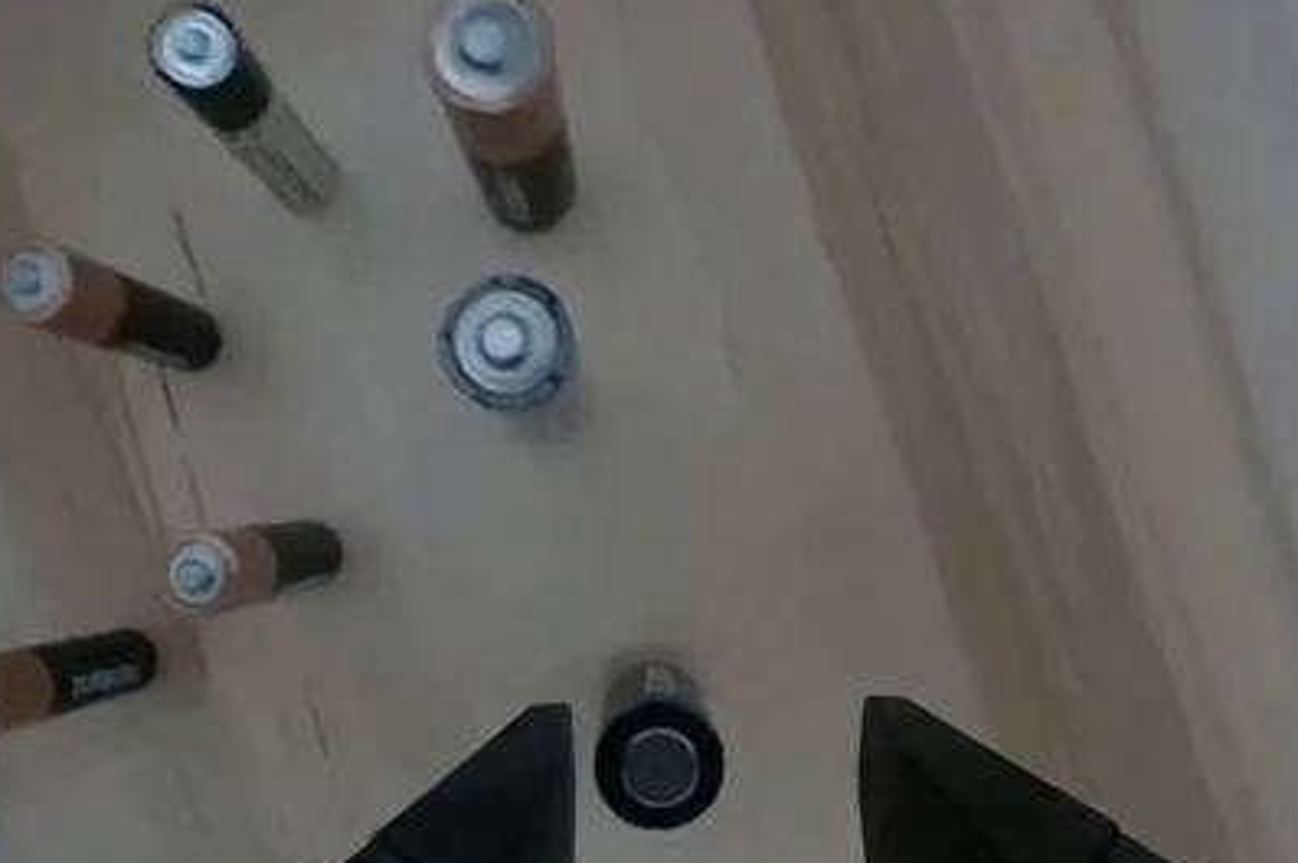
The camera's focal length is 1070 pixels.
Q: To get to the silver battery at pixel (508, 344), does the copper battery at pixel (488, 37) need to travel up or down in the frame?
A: Down
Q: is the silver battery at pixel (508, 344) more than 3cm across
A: No
